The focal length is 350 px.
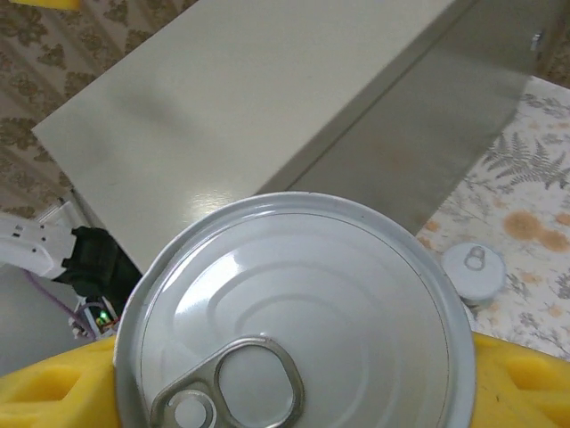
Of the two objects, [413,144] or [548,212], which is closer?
[413,144]

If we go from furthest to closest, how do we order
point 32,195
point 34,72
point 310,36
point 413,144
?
point 32,195 → point 34,72 → point 413,144 → point 310,36

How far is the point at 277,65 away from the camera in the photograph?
244 mm

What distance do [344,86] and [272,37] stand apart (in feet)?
0.280

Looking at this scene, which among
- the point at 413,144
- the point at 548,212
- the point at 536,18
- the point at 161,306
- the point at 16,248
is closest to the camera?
the point at 161,306

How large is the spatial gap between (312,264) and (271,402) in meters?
0.029

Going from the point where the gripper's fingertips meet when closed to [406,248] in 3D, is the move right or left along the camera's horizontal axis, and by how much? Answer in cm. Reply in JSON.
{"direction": "right", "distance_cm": 2.4}

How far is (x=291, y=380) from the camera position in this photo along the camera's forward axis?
2.75 inches

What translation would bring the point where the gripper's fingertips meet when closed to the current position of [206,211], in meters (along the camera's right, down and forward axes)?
(-0.047, -0.037, 0.101)

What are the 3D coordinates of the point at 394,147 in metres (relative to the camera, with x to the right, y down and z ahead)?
(0.090, -0.056, 0.292)

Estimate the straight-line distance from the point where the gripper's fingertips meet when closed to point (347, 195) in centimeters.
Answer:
19.7

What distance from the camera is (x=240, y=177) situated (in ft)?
0.658

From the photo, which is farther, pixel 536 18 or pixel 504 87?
pixel 504 87

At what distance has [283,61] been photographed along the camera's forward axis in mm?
245

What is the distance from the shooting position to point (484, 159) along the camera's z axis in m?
0.555

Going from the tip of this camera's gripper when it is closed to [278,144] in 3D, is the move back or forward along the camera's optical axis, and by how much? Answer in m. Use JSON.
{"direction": "forward", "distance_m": 0.113}

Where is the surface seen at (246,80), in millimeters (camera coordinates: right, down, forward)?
(-29, -94, 244)

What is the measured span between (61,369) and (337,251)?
0.061m

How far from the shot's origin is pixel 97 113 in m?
0.270

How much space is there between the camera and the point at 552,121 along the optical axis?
1.830ft

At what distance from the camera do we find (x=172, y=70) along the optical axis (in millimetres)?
274

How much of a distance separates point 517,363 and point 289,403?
46mm

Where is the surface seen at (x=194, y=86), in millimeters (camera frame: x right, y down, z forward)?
(-69, -93, 256)

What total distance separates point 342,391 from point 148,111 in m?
0.243

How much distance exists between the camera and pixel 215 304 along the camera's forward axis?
0.075m

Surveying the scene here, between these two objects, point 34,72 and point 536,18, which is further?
point 34,72

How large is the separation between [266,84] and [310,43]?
4.6 centimetres
